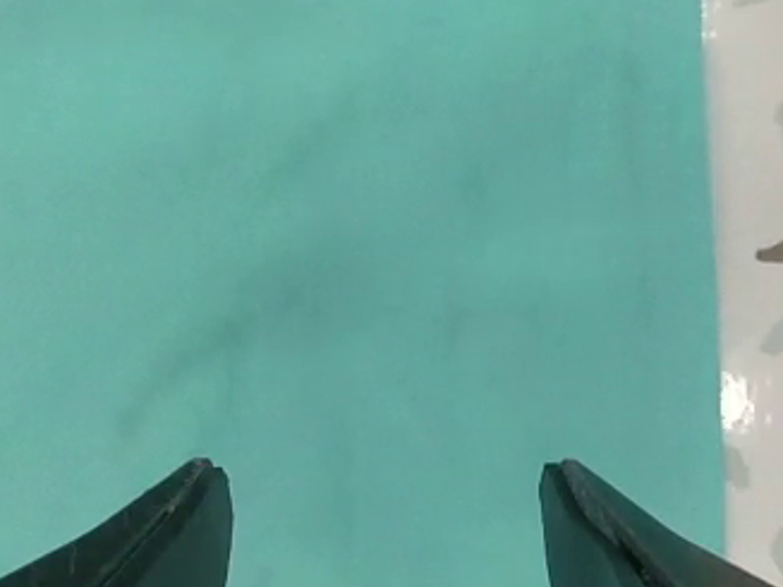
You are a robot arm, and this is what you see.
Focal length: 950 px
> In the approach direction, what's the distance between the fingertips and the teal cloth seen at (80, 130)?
Approximately 11.8 cm.
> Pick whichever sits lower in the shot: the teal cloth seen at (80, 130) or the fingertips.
The fingertips are lower in the shot.
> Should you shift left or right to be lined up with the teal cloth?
From what I can see, left.
